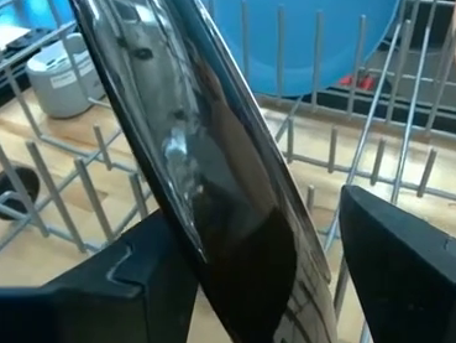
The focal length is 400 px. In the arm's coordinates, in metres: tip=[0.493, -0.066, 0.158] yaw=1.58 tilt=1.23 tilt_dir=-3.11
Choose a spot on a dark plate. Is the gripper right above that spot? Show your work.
Dark plate: pixel (188, 150)
Spot straight below the gripper: (286, 204)
Offset right in the image ≈ -0.019 m
Offset up in the image ≈ -0.014 m, after correcting for the viewing angle (in raw pixels, the point is above the landing spot)
Image right, in the arm's axes = (cos(yaw), sin(yaw)) = (cos(1.58), sin(1.58)) = (-0.009, 1.000)
Image up, in the arm's axes = (-sin(yaw), cos(yaw)) = (-1.000, -0.009)
Move = offset right × image right + offset up × image up = -0.019 × (-0.009, 1.000) + (-0.014) × (-1.000, -0.009) = (0.014, -0.019) m
Goal = tip + move = (0.493, -0.066) + (0.014, -0.019) = (0.507, -0.085) m
Length of the move = √(0.014² + (-0.019)²) = 0.024 m
Lined up (within 0.02 m)? 0.024 ≥ 0.02, so no
